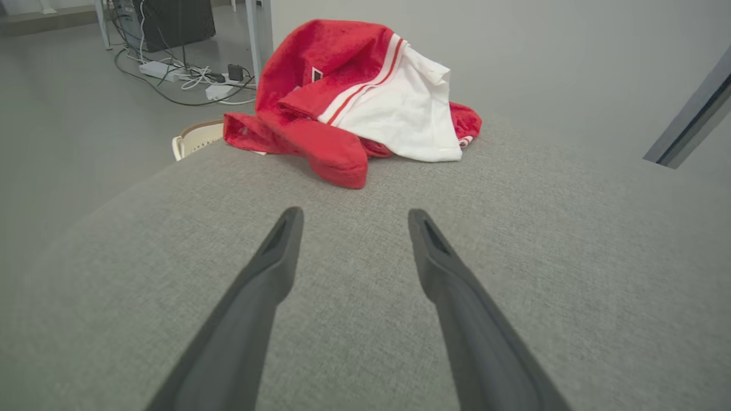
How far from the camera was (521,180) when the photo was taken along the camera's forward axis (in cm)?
25.0

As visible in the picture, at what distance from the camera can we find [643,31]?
46.5cm

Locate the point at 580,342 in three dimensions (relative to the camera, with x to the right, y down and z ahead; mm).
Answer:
(115, 78, 144)

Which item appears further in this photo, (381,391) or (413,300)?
(413,300)

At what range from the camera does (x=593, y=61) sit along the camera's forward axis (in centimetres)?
52.4

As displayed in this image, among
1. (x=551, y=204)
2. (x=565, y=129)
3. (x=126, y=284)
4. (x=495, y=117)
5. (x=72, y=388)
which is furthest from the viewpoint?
(x=565, y=129)

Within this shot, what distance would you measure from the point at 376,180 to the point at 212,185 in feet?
0.440

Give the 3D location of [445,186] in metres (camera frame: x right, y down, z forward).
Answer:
(0.067, -0.009, 0.233)

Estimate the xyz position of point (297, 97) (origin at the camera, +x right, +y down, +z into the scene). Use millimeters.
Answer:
(-59, -88, 246)

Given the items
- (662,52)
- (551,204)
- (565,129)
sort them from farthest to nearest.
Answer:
(565,129)
(662,52)
(551,204)

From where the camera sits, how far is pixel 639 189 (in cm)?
26.0

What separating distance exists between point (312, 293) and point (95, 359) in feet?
0.358

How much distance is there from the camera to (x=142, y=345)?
13.5cm

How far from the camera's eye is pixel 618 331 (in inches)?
5.87

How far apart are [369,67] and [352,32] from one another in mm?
38

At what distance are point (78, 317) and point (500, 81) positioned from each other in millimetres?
738

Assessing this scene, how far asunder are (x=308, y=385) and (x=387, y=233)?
0.324 ft

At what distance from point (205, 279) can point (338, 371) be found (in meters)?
0.095

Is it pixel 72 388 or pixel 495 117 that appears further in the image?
pixel 495 117

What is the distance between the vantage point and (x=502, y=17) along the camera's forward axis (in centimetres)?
55.6

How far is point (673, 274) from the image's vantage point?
0.591ft

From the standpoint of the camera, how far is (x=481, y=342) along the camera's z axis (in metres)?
0.059
